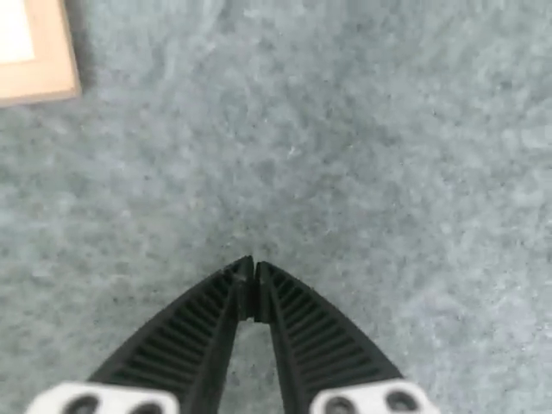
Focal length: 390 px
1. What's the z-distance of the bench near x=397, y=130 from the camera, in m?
Approx. 0.144 m.
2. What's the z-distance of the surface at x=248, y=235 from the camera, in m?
Approx. 0.132 m.
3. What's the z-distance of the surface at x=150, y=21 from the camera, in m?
Approx. 0.124 m.
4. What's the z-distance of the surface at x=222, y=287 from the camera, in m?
Approx. 0.113 m.
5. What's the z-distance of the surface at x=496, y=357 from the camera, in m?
Approx. 0.154 m.
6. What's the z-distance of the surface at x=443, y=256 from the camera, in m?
Approx. 0.149 m.
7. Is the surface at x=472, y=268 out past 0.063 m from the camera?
Yes.
